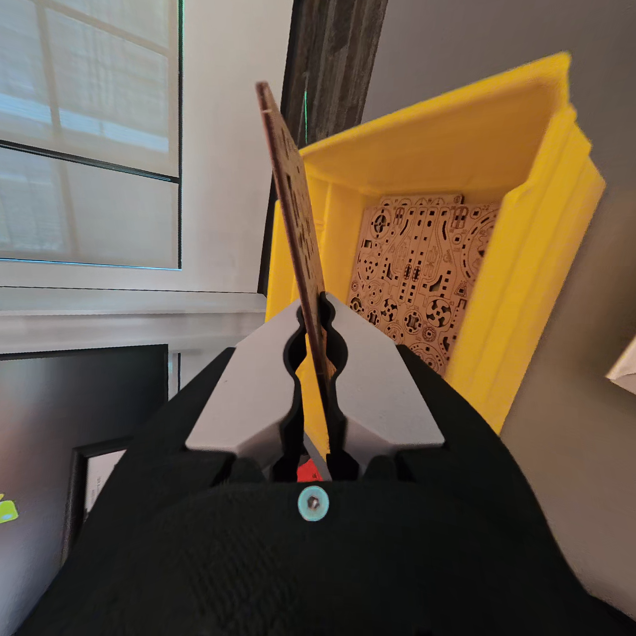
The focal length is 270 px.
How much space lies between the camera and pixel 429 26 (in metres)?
0.222

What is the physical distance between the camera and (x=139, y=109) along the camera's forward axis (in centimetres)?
183.5

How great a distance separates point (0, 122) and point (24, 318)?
1.188m

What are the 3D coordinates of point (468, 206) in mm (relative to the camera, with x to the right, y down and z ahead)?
(107, -79, 189)

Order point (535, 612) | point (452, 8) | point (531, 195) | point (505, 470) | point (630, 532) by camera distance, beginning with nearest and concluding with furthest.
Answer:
point (535, 612), point (505, 470), point (531, 195), point (630, 532), point (452, 8)

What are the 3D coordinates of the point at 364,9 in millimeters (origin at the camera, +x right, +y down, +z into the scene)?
(235, -1550, 1341)

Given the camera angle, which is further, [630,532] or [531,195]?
[630,532]

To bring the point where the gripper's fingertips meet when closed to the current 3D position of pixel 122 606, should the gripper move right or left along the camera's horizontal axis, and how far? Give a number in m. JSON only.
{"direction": "left", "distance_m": 0.027}

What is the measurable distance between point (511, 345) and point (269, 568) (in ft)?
0.469

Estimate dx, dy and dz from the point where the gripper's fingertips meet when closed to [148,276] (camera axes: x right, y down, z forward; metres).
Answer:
(-1.409, -0.332, 2.063)

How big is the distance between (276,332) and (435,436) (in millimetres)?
63

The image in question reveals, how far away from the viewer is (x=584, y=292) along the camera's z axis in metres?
0.147

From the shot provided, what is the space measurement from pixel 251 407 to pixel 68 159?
8.555ft

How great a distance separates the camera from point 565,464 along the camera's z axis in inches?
6.15

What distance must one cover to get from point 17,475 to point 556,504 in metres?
1.579

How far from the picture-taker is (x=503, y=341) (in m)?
0.126

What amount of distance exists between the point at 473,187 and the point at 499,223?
0.123 m

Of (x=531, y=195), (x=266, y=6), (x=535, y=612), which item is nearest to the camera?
(x=535, y=612)

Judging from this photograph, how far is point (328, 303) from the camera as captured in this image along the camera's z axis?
12.1 centimetres

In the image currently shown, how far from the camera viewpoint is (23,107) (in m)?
1.607

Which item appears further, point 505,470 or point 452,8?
point 452,8

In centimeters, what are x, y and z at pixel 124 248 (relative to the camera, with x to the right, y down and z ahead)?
(-153.8, -54.8, 211.6)

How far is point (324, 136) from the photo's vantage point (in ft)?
5.563

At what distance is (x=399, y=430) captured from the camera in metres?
0.068

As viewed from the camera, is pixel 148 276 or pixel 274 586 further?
pixel 148 276

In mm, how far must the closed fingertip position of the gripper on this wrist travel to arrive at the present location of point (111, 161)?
2502

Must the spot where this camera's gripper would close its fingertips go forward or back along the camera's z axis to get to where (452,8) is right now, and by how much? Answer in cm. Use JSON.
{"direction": "forward", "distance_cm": 5.2}
